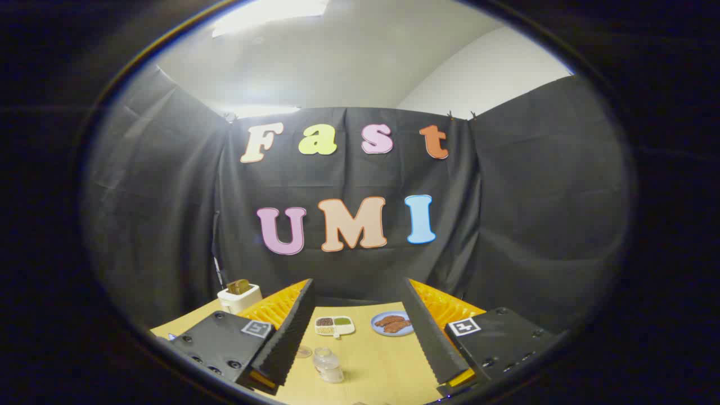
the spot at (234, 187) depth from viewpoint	959 mm
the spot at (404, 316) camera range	637 mm
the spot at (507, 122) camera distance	776 mm
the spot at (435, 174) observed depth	1021 mm
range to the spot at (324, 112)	1094 mm
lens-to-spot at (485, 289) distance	784 mm
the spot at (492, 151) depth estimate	917 mm
